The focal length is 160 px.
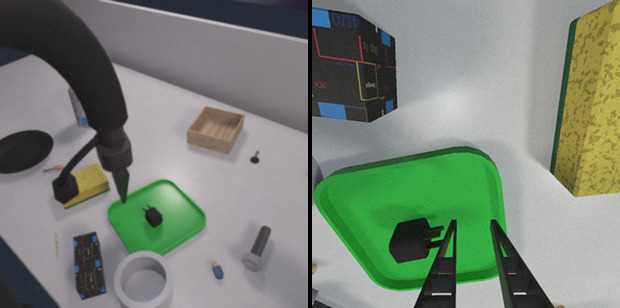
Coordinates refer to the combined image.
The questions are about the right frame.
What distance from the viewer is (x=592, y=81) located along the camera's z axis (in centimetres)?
9.1

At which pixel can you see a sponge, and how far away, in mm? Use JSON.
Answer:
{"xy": [613, 101], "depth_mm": 90}

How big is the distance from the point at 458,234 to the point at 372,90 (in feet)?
0.52

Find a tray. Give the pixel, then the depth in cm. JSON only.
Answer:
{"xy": [413, 198], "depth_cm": 15.0}

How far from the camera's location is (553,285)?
23.3 cm

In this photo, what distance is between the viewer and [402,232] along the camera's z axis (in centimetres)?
14.4

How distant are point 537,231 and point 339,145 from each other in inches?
8.34

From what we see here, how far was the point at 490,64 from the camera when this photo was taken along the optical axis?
110mm

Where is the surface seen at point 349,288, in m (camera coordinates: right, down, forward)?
(-0.160, 0.184, 0.214)

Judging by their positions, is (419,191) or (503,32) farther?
(419,191)

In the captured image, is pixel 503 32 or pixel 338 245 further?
pixel 338 245

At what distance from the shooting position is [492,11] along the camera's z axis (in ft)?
0.32

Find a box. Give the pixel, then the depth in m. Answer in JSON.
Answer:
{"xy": [322, 63], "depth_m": 0.066}

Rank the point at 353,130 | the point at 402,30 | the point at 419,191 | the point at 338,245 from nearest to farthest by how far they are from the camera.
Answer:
the point at 402,30 < the point at 353,130 < the point at 419,191 < the point at 338,245

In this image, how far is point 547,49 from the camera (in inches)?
4.25

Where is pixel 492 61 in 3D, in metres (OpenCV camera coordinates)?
(0.017, -0.062, 0.109)

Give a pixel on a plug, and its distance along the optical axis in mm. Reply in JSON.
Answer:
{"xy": [413, 240], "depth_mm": 135}

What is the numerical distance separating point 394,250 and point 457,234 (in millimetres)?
65

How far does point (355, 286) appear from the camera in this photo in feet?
0.70

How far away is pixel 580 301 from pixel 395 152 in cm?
35.1

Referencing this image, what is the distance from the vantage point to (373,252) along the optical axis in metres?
0.18
